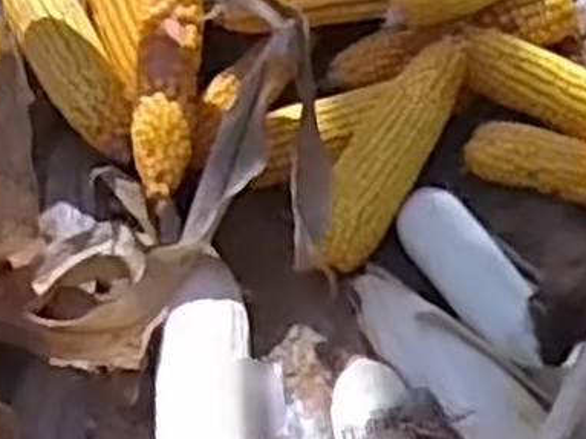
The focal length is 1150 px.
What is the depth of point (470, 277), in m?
0.733
